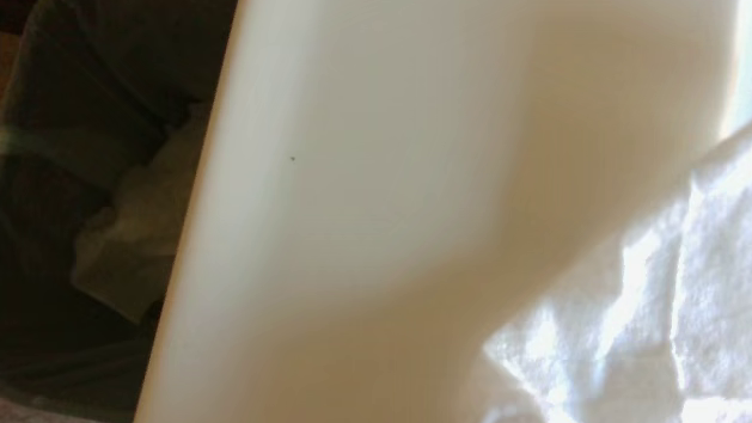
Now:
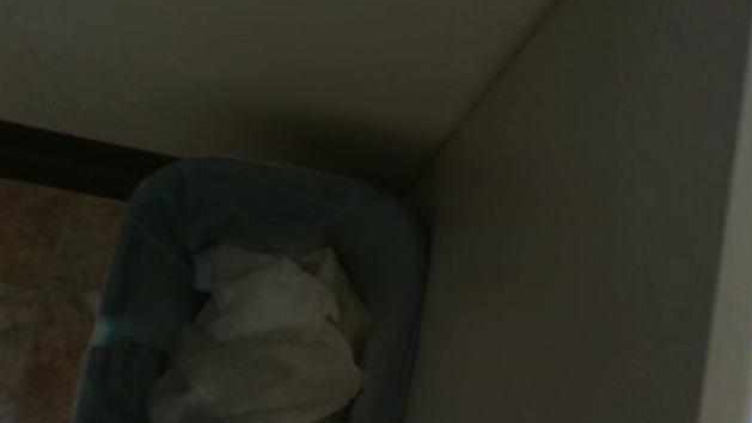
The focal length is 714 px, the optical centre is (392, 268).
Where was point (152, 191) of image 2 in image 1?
out of view
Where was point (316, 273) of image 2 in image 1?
hidden
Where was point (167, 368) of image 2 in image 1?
[103, 205]
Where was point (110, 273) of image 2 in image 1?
[12, 83]
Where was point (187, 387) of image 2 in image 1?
[114, 220]
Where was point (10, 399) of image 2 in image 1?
out of view
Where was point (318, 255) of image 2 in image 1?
hidden
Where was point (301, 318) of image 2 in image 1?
hidden
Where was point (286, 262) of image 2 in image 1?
hidden
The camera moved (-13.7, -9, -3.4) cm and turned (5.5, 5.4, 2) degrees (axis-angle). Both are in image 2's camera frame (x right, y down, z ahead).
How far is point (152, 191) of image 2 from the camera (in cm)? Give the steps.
Match in image 1: out of view, so can't triangulate
Estimated depth ≈ 62.9 cm
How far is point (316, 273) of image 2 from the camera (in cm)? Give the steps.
Match in image 1: hidden, so can't triangulate
Estimated depth ≈ 80.3 cm
